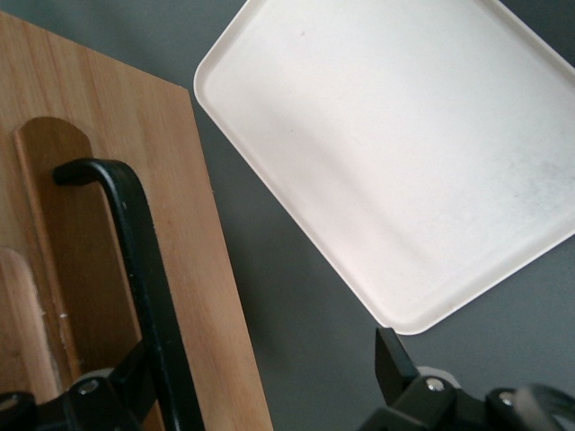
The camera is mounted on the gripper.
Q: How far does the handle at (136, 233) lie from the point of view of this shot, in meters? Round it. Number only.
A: 0.12
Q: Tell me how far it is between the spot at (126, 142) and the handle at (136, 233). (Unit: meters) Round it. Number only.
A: 0.09
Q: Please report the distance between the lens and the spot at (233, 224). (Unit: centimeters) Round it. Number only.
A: 42
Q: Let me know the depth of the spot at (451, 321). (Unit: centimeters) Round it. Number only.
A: 34
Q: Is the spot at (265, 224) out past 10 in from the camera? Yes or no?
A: Yes.
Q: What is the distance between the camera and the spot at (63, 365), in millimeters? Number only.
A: 121
